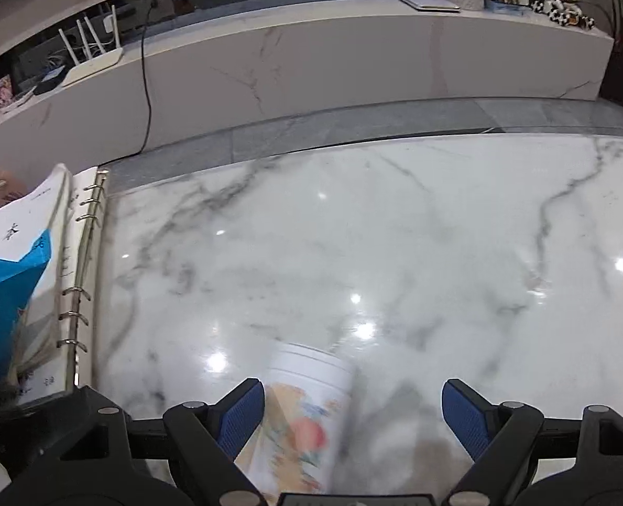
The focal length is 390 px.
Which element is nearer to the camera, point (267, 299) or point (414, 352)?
point (414, 352)

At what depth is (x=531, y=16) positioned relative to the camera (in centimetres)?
103.8

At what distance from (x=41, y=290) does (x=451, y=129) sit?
1094 mm

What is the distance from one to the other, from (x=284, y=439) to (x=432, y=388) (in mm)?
78

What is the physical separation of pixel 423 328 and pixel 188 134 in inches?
43.38

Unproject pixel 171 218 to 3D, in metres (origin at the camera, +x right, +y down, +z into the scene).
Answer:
(-0.107, -0.028, 0.285)

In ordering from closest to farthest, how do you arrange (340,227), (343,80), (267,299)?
(267,299) → (340,227) → (343,80)

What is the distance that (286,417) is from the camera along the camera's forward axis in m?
0.15

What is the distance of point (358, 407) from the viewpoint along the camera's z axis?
0.18 m

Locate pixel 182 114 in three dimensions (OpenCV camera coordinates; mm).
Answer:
(-389, -413, 1072)

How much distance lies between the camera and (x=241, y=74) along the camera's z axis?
102.1 centimetres

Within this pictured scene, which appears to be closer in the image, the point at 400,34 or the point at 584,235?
the point at 584,235

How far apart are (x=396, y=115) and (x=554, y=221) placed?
3.139 feet

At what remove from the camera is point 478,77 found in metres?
1.12

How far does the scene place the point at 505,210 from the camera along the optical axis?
256mm

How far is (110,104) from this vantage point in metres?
0.98

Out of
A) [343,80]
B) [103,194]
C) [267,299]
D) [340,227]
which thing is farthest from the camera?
[343,80]

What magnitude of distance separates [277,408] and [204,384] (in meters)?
0.06

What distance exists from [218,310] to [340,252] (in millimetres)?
82

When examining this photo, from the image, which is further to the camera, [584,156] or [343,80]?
[343,80]

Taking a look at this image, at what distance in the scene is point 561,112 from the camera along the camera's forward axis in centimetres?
112.6

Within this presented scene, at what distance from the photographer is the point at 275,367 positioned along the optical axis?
16.7 centimetres

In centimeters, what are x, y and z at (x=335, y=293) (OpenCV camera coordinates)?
(1.3, 2.3, 22.4)
